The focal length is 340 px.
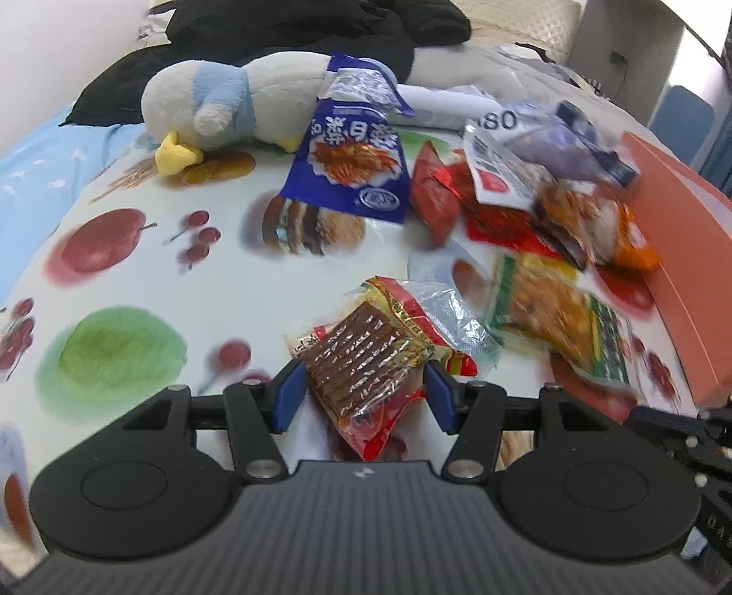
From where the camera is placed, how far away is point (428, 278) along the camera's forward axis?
0.241m

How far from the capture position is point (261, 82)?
26.4 centimetres

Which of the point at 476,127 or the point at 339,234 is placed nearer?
the point at 339,234

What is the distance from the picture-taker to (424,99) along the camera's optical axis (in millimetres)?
392

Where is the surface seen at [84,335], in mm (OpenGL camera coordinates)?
(-175, -30, -159)

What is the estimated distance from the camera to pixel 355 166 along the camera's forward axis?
0.270 metres

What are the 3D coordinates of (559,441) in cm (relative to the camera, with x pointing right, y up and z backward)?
(4.4, -3.5, -6.2)

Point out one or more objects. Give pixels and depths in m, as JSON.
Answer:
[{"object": "printed cloth", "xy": [137, 284], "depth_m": 0.194}, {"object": "blue bag", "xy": [352, 165], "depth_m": 0.271}]

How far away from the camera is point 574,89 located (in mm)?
791

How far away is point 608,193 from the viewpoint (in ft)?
1.194

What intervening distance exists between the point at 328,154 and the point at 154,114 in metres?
0.177

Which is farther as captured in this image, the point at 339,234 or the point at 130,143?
the point at 130,143

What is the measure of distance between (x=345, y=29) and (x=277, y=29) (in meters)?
0.116

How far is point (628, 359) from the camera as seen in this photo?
0.203 m

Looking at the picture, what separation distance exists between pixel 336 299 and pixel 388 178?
0.376 ft

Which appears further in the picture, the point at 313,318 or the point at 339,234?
the point at 339,234

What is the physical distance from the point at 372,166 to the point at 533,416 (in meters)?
0.228

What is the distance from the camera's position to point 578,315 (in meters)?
0.224
